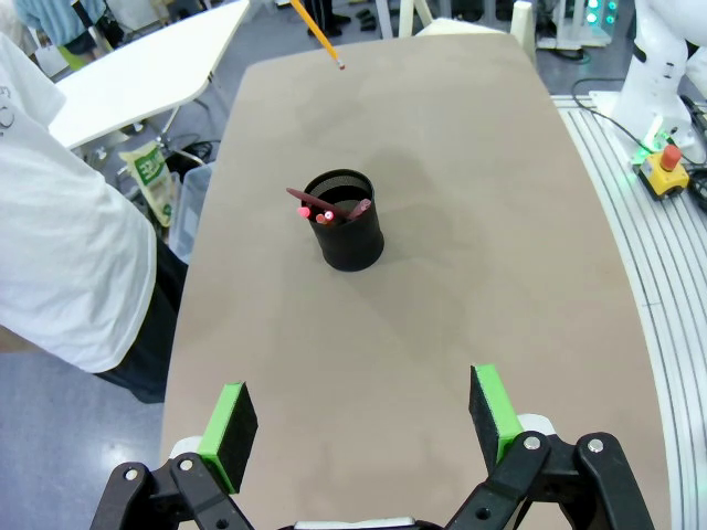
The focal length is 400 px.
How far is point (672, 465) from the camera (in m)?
0.41
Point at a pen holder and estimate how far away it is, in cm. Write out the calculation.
Location: (351, 242)
Edge pixels: (335, 170), (355, 271)
Apparent span = sqrt((355 - 335)^2 + (271 - 170)^2) = 103 px
Actual span ≈ 12.7 cm
Depth = focal length * actual span / apparent span = 400 * 12.7 / 103 = 49.3 cm
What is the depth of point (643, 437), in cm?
33.6
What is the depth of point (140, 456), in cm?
138.8
